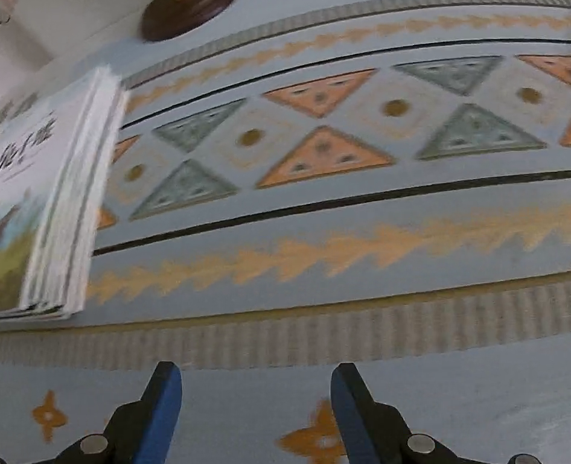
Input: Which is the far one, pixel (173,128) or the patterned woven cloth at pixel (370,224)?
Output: pixel (173,128)
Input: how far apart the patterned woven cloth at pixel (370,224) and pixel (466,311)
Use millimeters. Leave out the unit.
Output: 69
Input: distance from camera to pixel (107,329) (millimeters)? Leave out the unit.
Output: 220
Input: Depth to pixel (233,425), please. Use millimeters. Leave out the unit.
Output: 170
